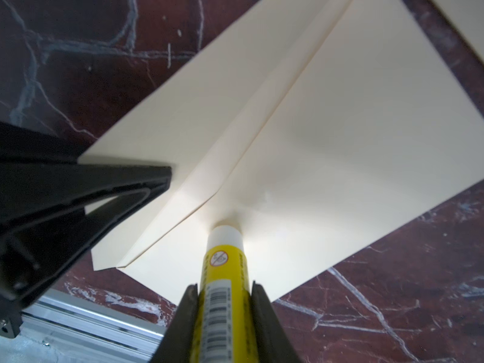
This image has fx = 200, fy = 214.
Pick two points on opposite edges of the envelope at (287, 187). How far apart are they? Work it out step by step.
Actual size ≈ 14.4 cm
Edge pixels: (206, 47), (332, 265)
Apparent size = √((332 - 206)² + (265 - 47)²) = 252 px
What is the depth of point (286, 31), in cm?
8.5
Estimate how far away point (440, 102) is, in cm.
9.0
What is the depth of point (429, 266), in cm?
13.1
